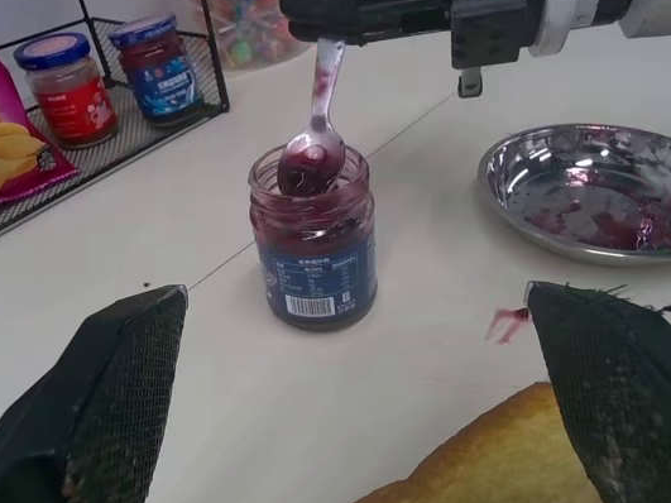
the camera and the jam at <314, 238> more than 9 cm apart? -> yes
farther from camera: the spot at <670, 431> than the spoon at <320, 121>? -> no
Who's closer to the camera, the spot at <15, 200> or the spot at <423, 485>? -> spot at <423, 485>
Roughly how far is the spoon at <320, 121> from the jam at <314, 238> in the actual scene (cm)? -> 5.0
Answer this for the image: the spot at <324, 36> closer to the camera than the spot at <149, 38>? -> yes
